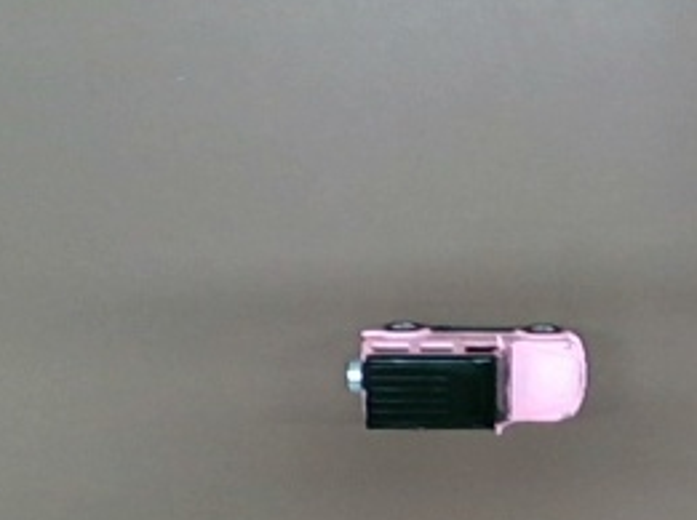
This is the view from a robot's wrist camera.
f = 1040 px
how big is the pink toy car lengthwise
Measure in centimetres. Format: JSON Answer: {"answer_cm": 13.1}
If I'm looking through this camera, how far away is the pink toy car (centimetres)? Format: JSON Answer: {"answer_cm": 55.7}
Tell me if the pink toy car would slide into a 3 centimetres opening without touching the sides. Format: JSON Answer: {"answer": false}
